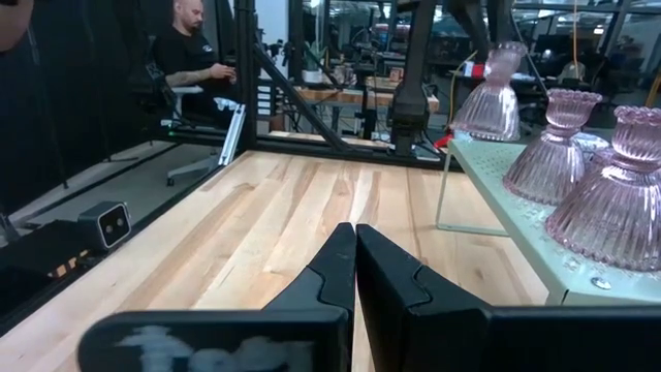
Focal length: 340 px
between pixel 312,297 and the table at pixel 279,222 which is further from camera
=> The table at pixel 279,222 sits farther back.
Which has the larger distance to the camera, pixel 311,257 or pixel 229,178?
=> Pixel 229,178 is more distant.
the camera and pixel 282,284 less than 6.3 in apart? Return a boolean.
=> false
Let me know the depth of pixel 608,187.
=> Looks like 8.2 in.
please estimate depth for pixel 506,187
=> It's 12.2 in away.
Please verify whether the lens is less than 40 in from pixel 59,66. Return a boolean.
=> false
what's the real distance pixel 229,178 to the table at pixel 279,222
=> My estimate is 7.5 in.
